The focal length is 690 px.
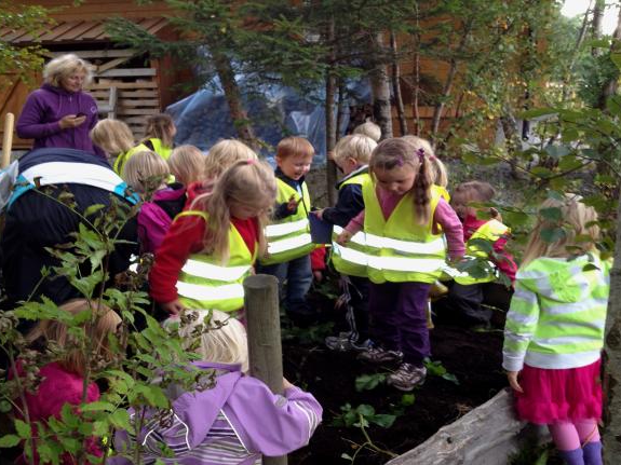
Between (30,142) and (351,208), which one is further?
(30,142)

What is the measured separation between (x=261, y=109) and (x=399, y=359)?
4605mm

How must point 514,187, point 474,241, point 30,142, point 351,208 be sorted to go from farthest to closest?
point 30,142, point 514,187, point 351,208, point 474,241

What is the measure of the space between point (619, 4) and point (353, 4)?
4.72 meters

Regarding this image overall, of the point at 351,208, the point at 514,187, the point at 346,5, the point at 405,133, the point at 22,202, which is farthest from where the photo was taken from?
the point at 514,187

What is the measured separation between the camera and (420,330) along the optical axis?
414 centimetres

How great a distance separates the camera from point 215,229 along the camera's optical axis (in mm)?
3442

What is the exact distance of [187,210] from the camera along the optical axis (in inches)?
141

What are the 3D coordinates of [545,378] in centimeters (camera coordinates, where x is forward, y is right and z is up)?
(346, 118, -73)

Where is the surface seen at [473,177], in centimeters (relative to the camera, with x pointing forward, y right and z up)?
(1009, 238, 80)

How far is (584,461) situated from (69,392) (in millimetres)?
2648

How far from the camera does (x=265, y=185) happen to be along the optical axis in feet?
11.4

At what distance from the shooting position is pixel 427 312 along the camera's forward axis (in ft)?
15.1

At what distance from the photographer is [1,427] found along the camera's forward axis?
271cm

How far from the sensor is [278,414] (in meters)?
2.35

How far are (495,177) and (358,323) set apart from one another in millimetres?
6521

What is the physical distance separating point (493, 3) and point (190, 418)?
5762 millimetres

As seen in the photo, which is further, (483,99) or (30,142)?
(30,142)

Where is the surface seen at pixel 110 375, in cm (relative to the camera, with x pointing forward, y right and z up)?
(160, -46, -33)

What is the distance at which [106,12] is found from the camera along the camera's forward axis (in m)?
12.1

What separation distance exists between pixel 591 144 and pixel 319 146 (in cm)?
813

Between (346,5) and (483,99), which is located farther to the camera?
(483,99)

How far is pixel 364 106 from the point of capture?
9.22 metres
